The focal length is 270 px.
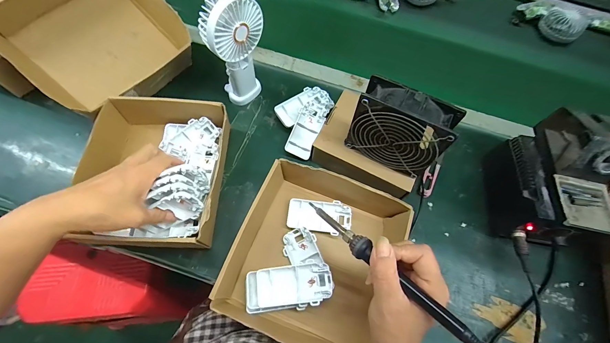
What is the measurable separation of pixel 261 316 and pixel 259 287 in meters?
0.045

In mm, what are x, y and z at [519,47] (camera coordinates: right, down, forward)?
(458, -264, 585)

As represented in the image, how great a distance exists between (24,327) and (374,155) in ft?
4.478

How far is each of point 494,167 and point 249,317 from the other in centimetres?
44.5

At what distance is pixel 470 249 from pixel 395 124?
0.820 feet

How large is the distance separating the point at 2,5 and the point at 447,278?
2.484 feet

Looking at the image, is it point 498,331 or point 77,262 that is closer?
point 498,331

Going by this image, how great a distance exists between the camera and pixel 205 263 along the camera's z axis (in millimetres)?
394

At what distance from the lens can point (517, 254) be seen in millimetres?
402

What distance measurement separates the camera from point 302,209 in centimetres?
42.3

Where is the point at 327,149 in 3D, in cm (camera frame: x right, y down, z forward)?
(3.6, -3.4, 43.2)

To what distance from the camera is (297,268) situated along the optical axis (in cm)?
35.4

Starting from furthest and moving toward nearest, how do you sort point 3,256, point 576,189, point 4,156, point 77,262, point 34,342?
1. point 34,342
2. point 77,262
3. point 4,156
4. point 576,189
5. point 3,256

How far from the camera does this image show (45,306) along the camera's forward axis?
593mm

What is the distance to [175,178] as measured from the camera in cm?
33.7

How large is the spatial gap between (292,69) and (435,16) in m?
0.379

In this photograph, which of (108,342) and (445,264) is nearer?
(445,264)

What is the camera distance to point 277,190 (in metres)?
0.442

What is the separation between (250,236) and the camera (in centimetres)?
41.0

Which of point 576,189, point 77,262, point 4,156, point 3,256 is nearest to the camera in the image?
point 3,256

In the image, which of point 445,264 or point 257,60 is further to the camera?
point 257,60

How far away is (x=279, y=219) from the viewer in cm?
42.7

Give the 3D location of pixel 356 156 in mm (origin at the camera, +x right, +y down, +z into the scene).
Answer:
(81, -24, 431)
